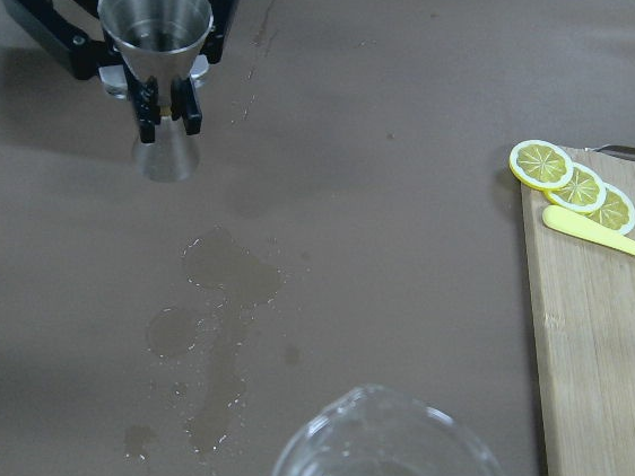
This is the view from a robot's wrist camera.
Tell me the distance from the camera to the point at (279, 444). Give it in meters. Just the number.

0.363

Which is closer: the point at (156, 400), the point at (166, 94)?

point at (166, 94)

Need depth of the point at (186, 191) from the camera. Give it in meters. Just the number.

0.449

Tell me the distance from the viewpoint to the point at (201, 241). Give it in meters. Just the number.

0.429

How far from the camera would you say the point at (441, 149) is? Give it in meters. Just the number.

0.504

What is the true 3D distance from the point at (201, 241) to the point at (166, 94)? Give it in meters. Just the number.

0.184

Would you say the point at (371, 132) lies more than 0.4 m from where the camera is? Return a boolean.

True

